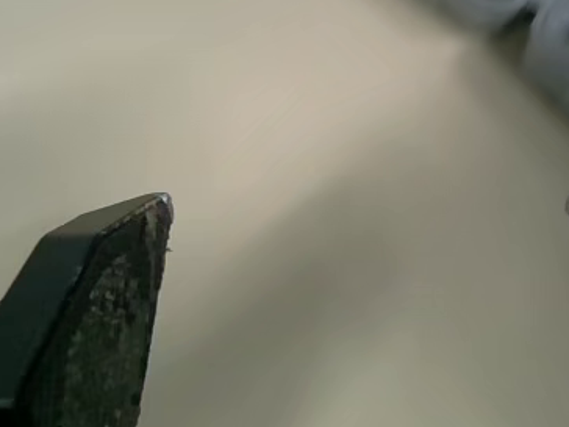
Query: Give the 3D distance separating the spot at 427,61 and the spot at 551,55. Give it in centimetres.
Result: Close to 4.3 centimetres.
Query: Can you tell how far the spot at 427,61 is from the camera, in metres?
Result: 0.210 metres or so.
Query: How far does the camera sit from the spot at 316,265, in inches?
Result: Maybe 6.4 inches.
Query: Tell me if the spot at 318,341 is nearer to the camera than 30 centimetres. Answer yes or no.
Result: Yes.
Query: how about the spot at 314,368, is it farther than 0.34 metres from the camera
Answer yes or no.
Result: No.
